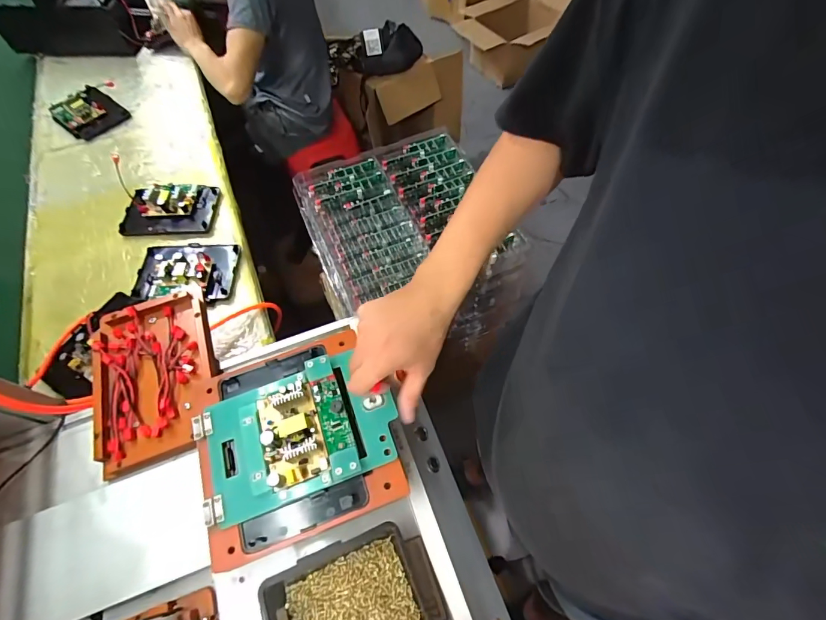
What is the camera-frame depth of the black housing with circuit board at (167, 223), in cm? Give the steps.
Edges: (125, 212), (218, 208)
Physical span across the line of sight ≈ 19.8 cm
Apparent span = √((218 − 125)² + (212 − 208)²) = 93 px
Focal length ≈ 410 px
Distance from the camera = focal length × physical span ÷ apparent span = 410 × 19.8 ÷ 93 = 87.3 cm
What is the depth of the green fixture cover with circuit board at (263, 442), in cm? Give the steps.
Edges: (210, 473), (393, 398)
Physical span across the line of sight ≈ 20.7 cm
Apparent span = √((393 − 210)² + (473 − 398)²) = 198 px
Distance from the camera = focal length × physical span ÷ apparent span = 410 × 20.7 ÷ 198 = 42.9 cm
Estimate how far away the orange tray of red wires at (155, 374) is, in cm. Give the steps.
Edges: (153, 299), (153, 463)
Physical span across the line of sight ≈ 21.5 cm
Apparent span = 463 − 299 = 164 px
Distance from the camera = focal length × physical span ÷ apparent span = 410 × 21.5 ÷ 164 = 53.8 cm
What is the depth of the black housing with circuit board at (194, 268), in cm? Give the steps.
Edges: (138, 271), (235, 279)
Physical span across the line of sight ≈ 18.7 cm
Apparent span = √((235 − 138)² + (279 − 271)²) = 97 px
Distance from the camera = focal length × physical span ÷ apparent span = 410 × 18.7 ÷ 97 = 79.0 cm
